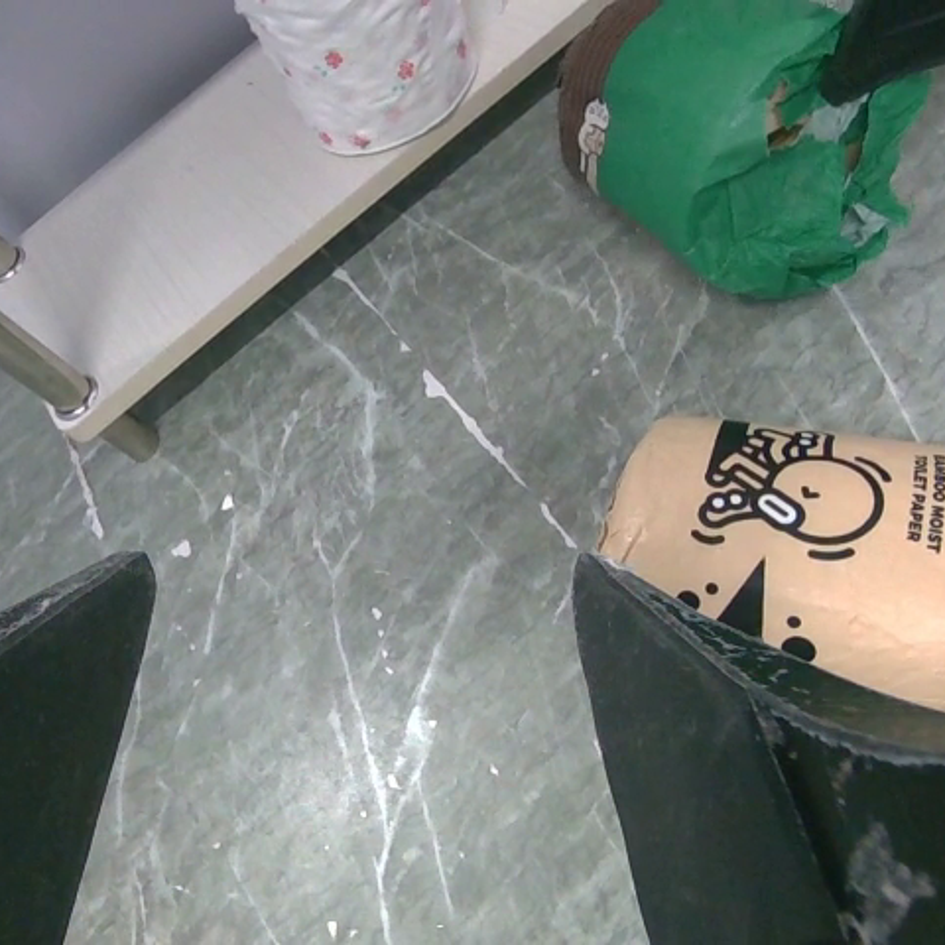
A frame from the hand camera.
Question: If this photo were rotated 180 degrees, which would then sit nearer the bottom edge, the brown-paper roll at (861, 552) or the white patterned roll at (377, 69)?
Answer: the white patterned roll

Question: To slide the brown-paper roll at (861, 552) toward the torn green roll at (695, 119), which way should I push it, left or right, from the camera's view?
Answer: left

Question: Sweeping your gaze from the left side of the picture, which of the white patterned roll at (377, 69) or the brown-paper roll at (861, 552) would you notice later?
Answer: the brown-paper roll

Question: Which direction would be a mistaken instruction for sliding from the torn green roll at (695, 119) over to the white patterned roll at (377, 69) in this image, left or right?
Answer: right

